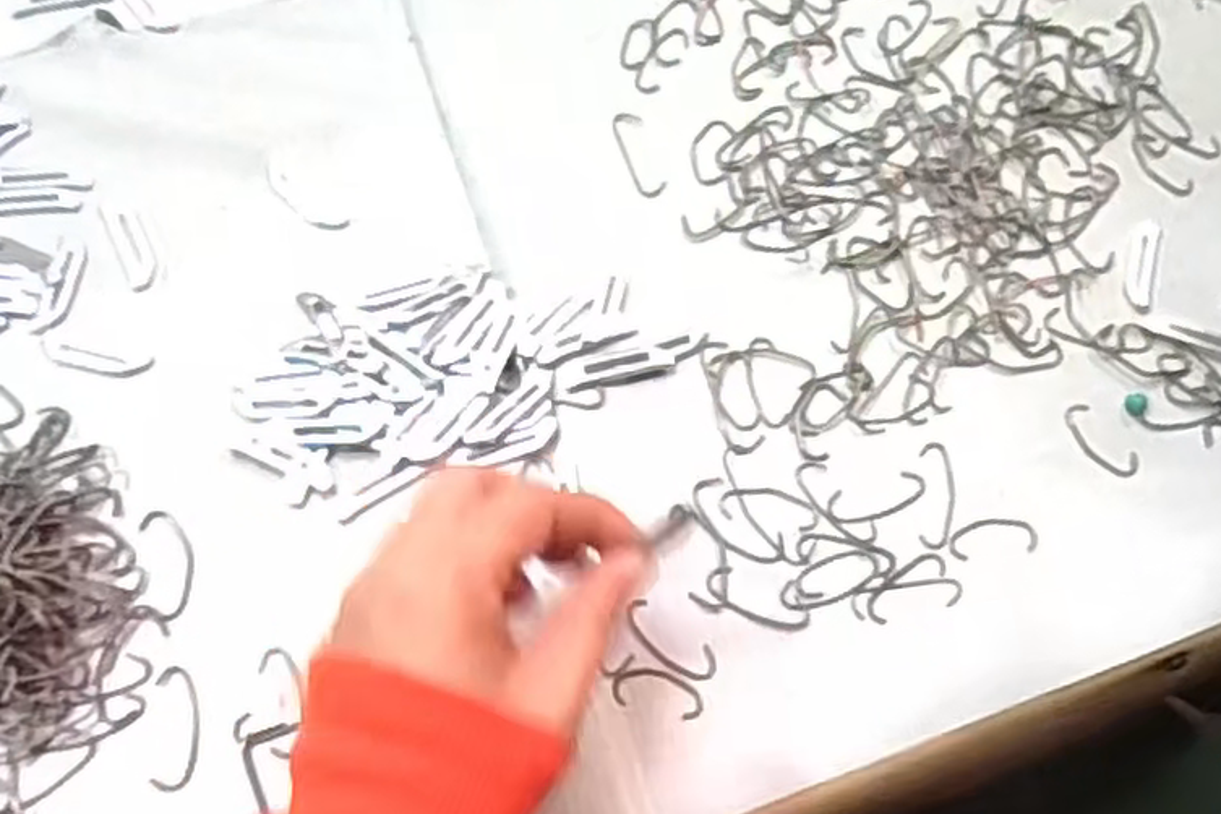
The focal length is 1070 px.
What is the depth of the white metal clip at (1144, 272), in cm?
43.3
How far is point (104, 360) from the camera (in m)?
0.395
